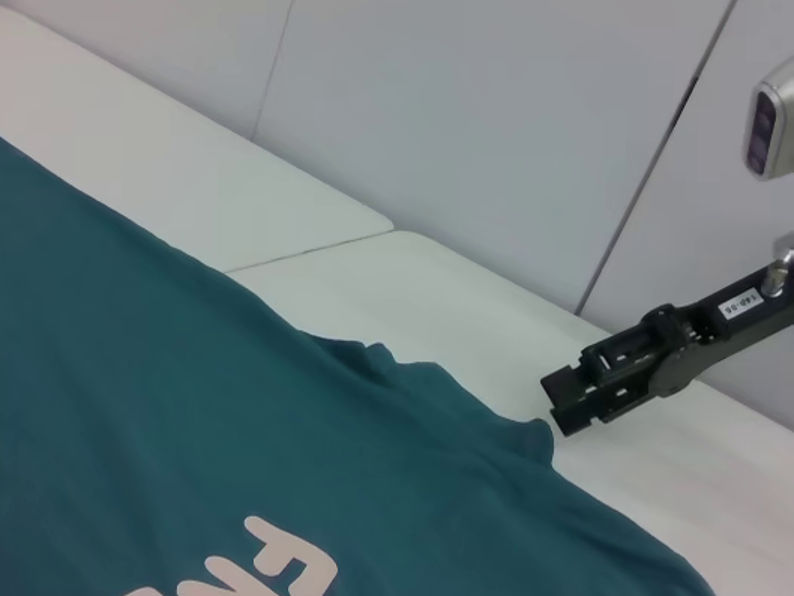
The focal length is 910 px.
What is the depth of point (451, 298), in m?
0.739
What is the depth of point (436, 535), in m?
0.438
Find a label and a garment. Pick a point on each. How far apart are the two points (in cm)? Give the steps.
Label: at (749, 299), depth ≈ 51.6 cm
Garment: at (84, 437), depth ≈ 41.5 cm
Offset across the image ≈ 35.4 cm
Depth offset = 51.6 - 41.5 = 10.1 cm
Total distance = √(offset across the image² + depth offset²) = √(35.4² + 10.1²) = 36.8 cm
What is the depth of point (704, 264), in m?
0.752
